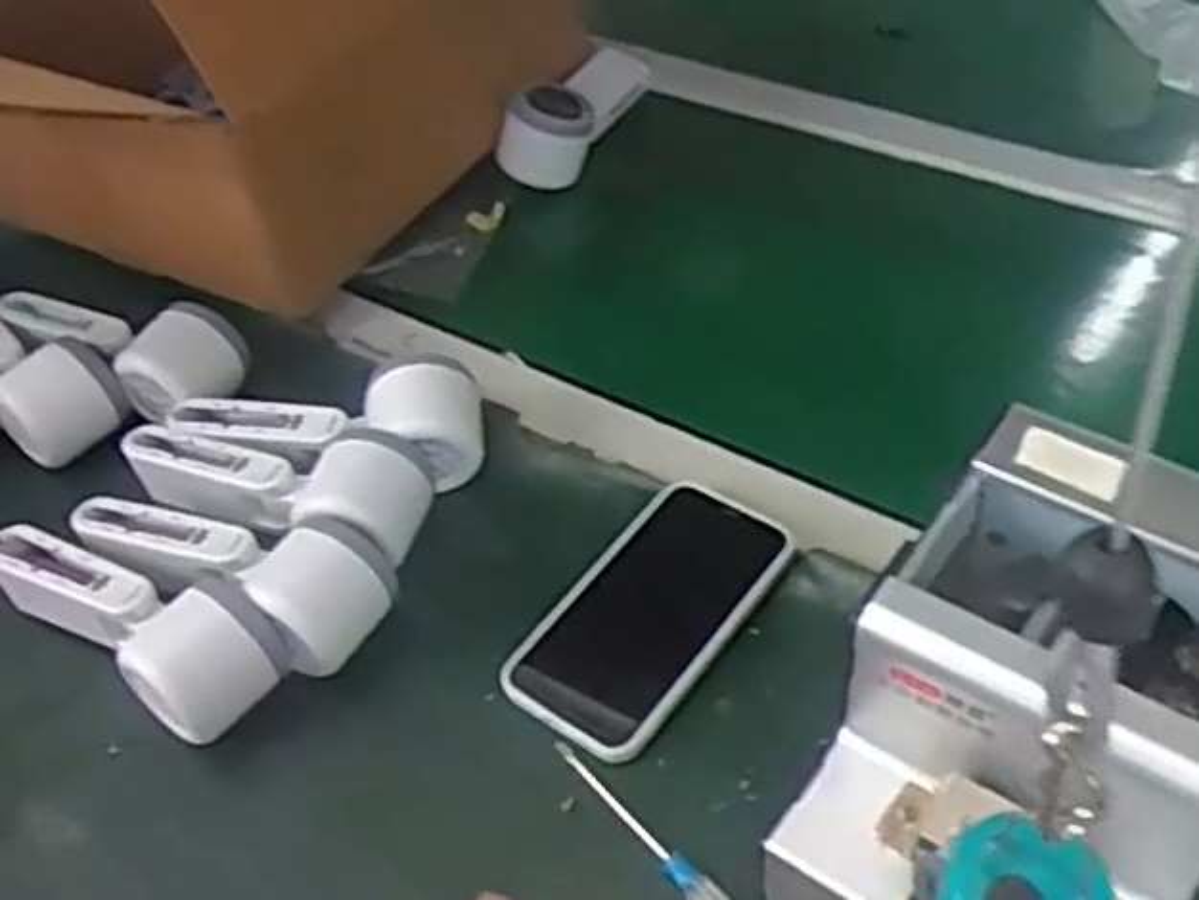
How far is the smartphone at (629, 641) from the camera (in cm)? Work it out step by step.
Opposite edges: (734, 502), (555, 732)
True size across the line of sight ≈ 13.6 cm
Size in pixels = √((734 − 555)² + (732 − 502)²) = 291 px
Focal length ≈ 1260 px
Depth = focal length × true size / size in pixels = 1260 × 13.6 / 291 = 58.9 cm
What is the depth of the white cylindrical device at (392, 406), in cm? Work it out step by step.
Opposite edges: (178, 404), (478, 473)
True size across the line of sight ≈ 16.0 cm
Size in pixels = √((478 − 178)² + (473 − 404)²) = 308 px
Depth = focal length × true size / size in pixels = 1260 × 16.0 / 308 = 65.5 cm
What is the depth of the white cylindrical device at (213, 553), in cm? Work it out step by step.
Opposite edges: (80, 541), (396, 574)
True size across the line of sight ≈ 15.3 cm
Size in pixels = √((396 − 80)² + (574 − 541)²) = 318 px
Depth = focal length × true size / size in pixels = 1260 × 15.3 / 318 = 60.6 cm
